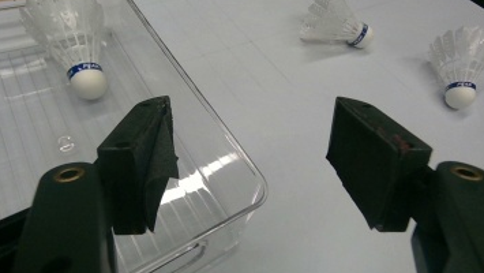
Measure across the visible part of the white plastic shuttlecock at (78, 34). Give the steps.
True span ≈ 5.3 cm
Endpoints: (52, 56), (102, 16)
Span in pixels = sqrt((102 - 52)^2 + (56 - 16)^2) = 64 px
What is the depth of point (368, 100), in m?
0.300
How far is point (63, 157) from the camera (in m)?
0.213
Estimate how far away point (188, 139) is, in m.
0.239
